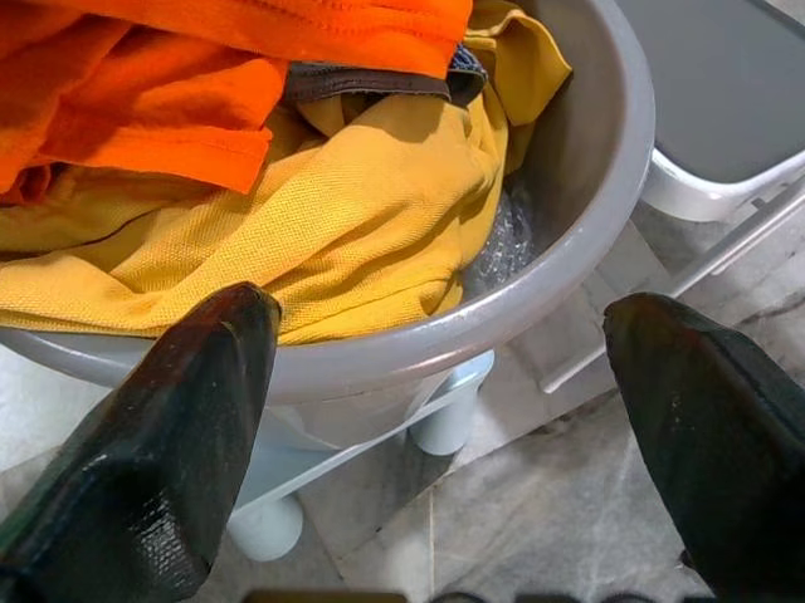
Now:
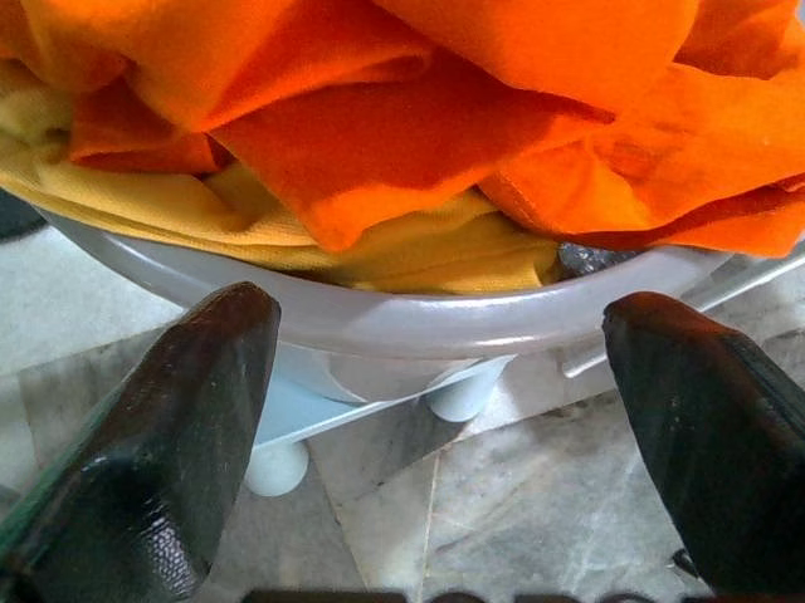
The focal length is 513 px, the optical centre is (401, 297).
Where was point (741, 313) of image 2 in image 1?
[703, 304]
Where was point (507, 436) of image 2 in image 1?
[497, 461]
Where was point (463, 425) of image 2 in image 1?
[452, 457]
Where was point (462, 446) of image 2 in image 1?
[453, 479]
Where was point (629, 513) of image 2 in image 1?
[629, 519]
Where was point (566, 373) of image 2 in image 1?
[545, 390]
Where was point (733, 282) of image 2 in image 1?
[681, 277]
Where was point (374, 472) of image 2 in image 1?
[370, 519]
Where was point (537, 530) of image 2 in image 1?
[541, 552]
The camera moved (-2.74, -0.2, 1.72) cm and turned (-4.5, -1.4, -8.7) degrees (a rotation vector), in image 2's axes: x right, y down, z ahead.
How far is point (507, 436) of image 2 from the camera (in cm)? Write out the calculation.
Same point in image 1: (497, 461)
Lens distortion: small
With the camera's turn undone = (497, 461) rotated by (4.5, 1.4, 8.7) degrees = (485, 432)
Parallax in x = 485 - 507 = -22 px
Pixels from centre = 485 - 401 = 84 px
Depth = (focal length * move right - pixels from centre * move ahead) / parallax = (513 * (-2.74) - 84 * 1.72) / (-22) = (-1405.62 - 144.48) / (-22) = -1550.1 / (-22) = 70.5 cm
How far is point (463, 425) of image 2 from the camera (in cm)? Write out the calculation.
Same point in image 1: (452, 457)
Lens distortion: small
With the camera's turn undone = (452, 457) rotated by (4.5, 1.4, 8.7) degrees = (442, 421)
Parallax in x = 442 - 463 = -21 px
Pixels from centre = 442 - 401 = 41 px
Depth = (focal length * move right - pixels from centre * move ahead) / parallax = (513 * (-2.74) - 41 * 1.72) / (-21) = (-1405.62 - 70.52) / (-21) = -1476.14 / (-21) = 70.3 cm
